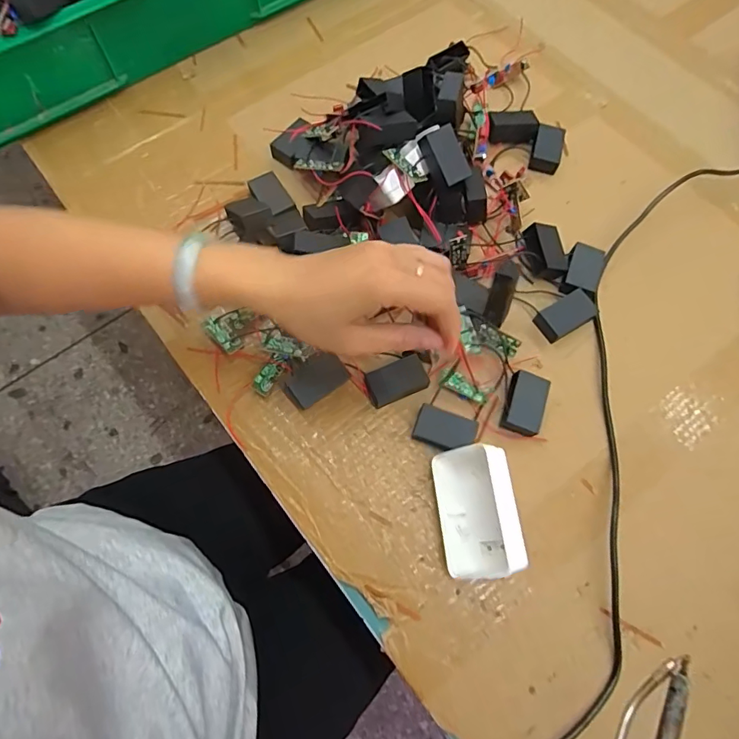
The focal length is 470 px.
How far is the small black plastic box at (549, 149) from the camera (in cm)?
49.5
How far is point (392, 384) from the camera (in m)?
0.396
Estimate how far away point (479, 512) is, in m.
0.336
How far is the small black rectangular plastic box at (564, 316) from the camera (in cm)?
42.4
